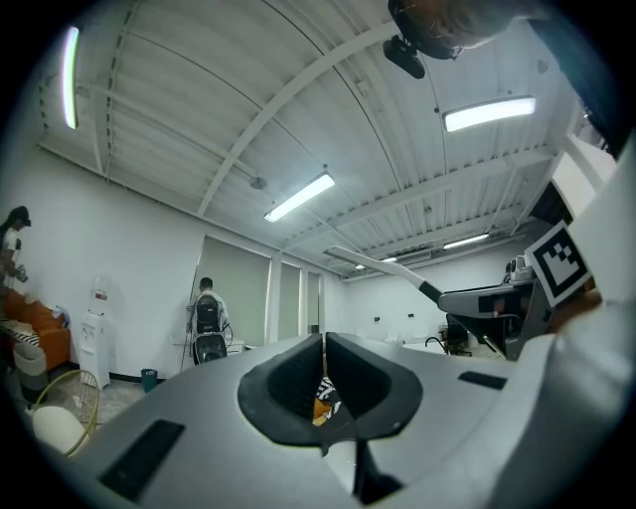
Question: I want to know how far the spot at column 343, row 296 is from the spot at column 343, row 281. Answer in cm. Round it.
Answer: Roughly 58cm.

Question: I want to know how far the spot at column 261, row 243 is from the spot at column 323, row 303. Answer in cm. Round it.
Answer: Roughly 248cm.

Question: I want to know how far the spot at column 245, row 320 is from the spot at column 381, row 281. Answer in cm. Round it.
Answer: Roughly 403cm.

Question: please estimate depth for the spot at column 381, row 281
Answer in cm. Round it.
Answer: Roughly 466cm.

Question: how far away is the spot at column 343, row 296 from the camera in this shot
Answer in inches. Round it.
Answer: Roughly 207in.

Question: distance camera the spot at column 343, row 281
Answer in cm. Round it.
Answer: Roughly 513cm.

